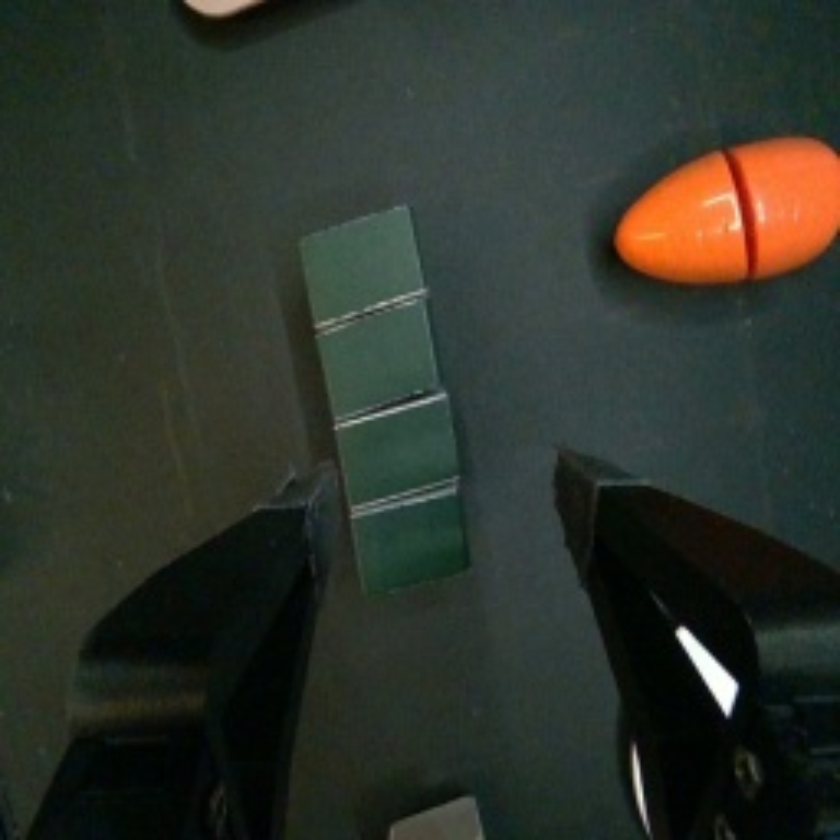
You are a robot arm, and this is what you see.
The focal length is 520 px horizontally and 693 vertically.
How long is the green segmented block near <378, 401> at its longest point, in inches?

1.3

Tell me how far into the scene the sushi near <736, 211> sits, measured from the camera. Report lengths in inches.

6.9

